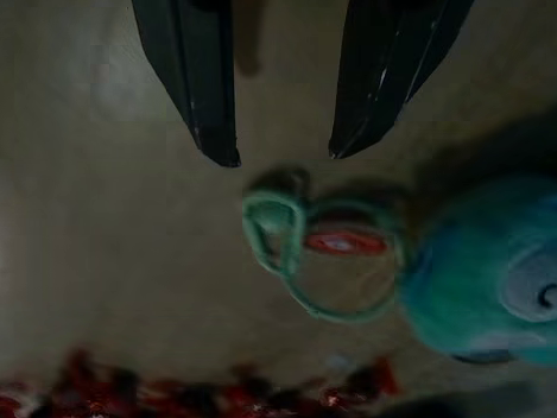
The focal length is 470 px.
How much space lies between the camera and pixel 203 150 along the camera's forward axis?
0.099m

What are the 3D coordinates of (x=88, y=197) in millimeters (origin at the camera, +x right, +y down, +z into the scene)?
(-63, -4, 153)

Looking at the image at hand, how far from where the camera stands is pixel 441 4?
7.0 cm

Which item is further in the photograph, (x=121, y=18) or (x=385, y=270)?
(x=385, y=270)

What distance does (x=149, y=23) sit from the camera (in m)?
0.071

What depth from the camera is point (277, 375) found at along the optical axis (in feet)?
0.845

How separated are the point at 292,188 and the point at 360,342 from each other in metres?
0.113

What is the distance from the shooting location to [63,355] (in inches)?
8.93

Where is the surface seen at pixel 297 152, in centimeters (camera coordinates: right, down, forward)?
(0.5, -1.7, 14.8)

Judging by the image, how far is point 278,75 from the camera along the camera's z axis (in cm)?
12.8

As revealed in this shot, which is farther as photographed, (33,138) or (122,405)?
(122,405)

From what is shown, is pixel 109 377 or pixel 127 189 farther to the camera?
pixel 109 377

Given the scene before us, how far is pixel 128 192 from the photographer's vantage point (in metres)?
0.154

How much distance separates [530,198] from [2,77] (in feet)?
0.477

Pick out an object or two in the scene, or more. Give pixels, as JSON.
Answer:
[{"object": "green ring", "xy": [320, 253]}]

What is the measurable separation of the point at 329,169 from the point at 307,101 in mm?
27

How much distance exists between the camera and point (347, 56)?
9.8 centimetres

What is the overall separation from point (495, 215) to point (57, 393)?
0.223 meters
